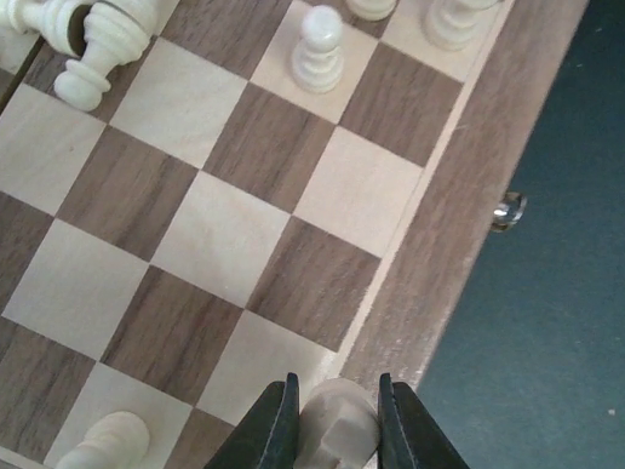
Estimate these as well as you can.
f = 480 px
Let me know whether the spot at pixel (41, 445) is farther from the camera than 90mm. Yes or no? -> yes
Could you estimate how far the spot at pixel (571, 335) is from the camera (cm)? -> 16.4
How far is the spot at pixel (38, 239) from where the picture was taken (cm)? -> 13.7
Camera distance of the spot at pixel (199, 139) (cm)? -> 14.2
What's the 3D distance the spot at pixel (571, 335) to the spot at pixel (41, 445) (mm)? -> 171
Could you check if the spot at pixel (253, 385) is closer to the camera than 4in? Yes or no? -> no
